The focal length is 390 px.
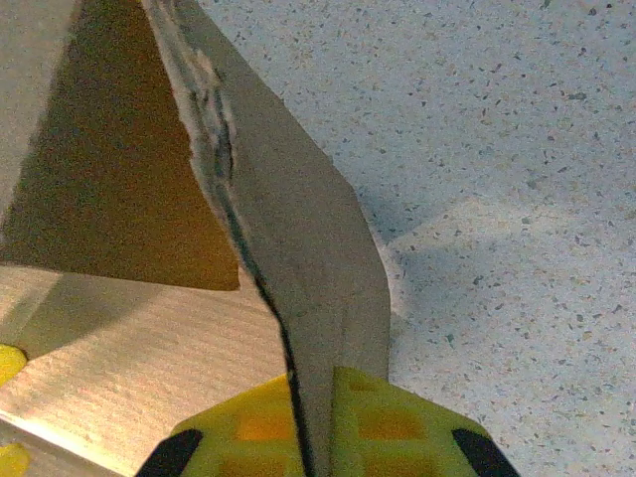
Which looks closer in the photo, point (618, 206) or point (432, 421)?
point (432, 421)

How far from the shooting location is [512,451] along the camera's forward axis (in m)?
0.188

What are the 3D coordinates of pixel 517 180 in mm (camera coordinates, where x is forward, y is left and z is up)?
(186, -95, 30)

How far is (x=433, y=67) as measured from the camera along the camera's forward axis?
19.6cm

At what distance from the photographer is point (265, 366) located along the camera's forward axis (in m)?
0.223

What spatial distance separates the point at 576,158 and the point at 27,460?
1.020ft

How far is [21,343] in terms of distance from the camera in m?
0.276

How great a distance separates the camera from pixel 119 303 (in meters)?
0.251

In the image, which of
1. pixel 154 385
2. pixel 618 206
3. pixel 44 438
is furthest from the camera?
pixel 44 438

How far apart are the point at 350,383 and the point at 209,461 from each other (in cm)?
3.4

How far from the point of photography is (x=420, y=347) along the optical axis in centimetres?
19.9

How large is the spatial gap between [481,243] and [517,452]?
10.3 cm

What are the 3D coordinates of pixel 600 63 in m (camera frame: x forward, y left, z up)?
(0.176, -0.129, 0.082)

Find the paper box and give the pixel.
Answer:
(299, 249)

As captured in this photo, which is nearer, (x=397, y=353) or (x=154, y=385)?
(x=397, y=353)

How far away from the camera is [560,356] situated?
0.182 meters

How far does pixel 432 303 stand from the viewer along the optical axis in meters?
0.198

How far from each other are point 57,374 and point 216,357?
0.418ft
